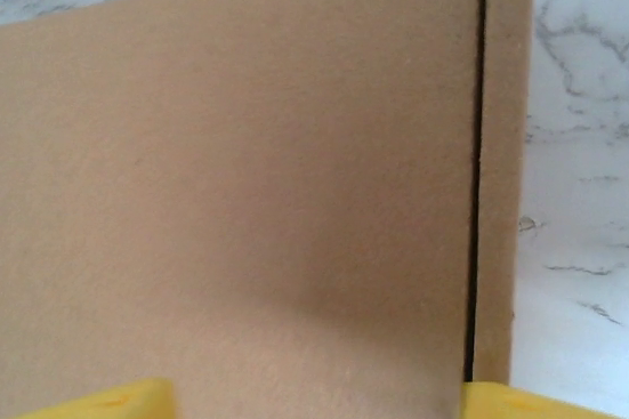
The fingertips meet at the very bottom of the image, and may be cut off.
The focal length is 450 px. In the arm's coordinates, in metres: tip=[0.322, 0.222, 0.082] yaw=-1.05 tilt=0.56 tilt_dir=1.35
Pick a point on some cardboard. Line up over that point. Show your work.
Cardboard: pixel (215, 185)
Where the gripper would land: (357, 367)
Offset right in the image: about -0.045 m
Offset up in the image: about 0.046 m
Image right, in the arm's axes = (cos(yaw), sin(yaw)) = (cos(-1.05), sin(-1.05)) = (0.498, -0.867)
Image up, in the arm's axes = (-sin(yaw), cos(yaw)) = (0.867, 0.498)
Move = offset right * image right + offset up * image up = -0.045 * (0.498, -0.867) + 0.046 * (0.867, 0.498) = (0.017, 0.062) m
Goal = tip + move = (0.322, 0.222) + (0.017, 0.062) = (0.339, 0.284) m
Length of the move = sqrt(0.017^2 + 0.062^2) = 0.064 m
Lined up before moving (within 0.02 m)? 0.064 >= 0.02, so no
